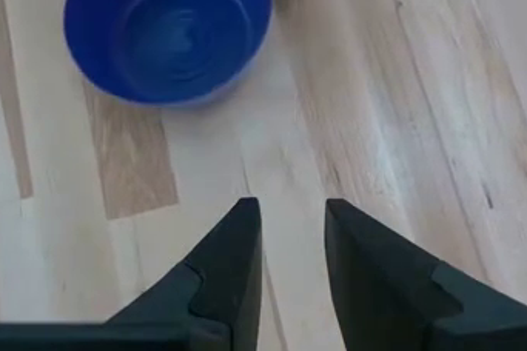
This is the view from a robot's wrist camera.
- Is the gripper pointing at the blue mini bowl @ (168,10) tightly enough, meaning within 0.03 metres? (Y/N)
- N
